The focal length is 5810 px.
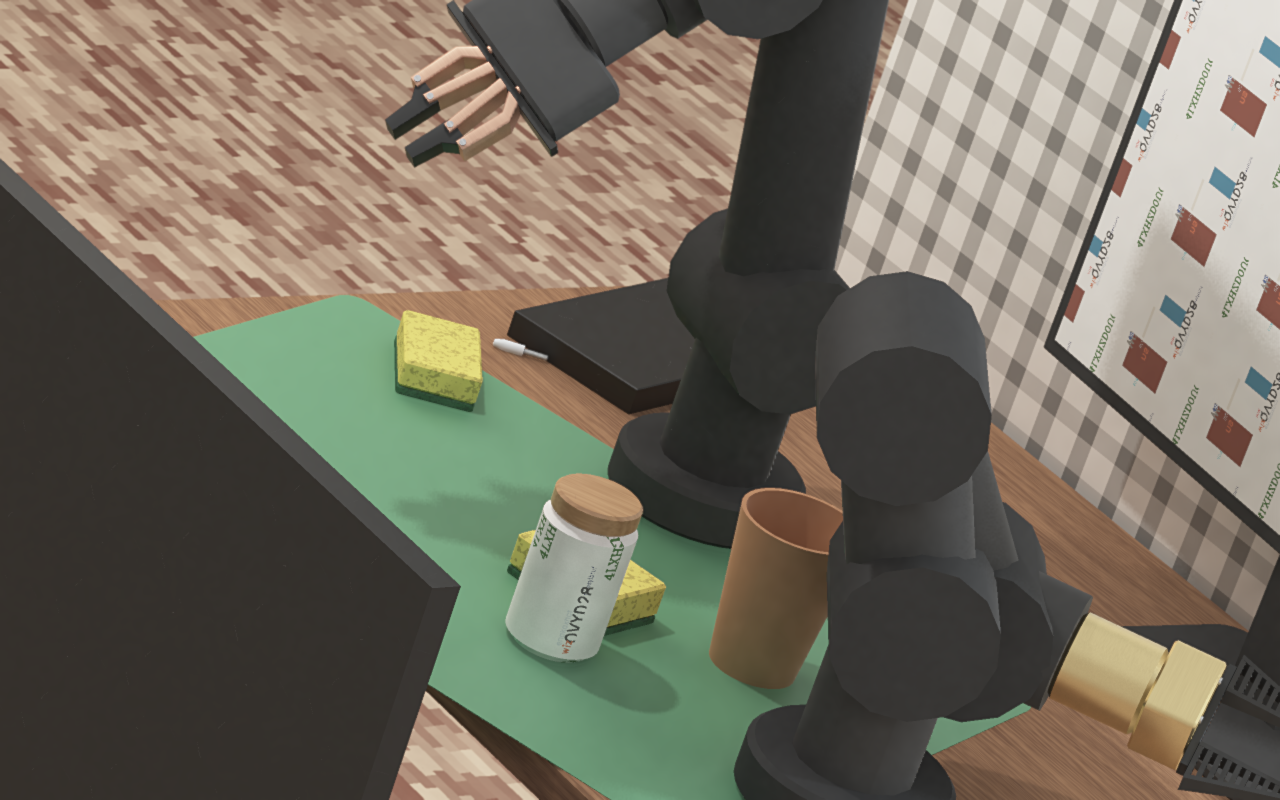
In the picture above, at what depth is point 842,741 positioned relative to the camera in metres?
3.61

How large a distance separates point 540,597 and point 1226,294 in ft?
1.87

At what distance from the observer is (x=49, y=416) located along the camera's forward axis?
3417 millimetres

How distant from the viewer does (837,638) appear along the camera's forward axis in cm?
355.9

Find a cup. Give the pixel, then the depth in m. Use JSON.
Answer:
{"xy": [774, 587], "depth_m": 3.750}

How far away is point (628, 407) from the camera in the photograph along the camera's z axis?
13.479 feet

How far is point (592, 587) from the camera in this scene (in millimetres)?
3705

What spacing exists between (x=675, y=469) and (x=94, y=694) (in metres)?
0.68

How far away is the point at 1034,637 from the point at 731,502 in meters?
0.37

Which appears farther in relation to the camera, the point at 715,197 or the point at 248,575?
the point at 715,197

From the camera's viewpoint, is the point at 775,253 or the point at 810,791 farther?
the point at 775,253

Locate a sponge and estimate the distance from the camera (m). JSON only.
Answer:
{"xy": [438, 361], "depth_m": 4.025}

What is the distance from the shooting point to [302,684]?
323.9cm

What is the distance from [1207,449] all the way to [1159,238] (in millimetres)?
154

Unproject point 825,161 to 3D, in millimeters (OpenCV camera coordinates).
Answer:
(123, -159, 3861)

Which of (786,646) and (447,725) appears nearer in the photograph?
(786,646)

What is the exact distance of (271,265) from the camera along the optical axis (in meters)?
6.29

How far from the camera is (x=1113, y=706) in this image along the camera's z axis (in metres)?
3.65

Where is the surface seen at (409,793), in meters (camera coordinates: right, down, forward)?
(-0.211, 0.361, 5.325)
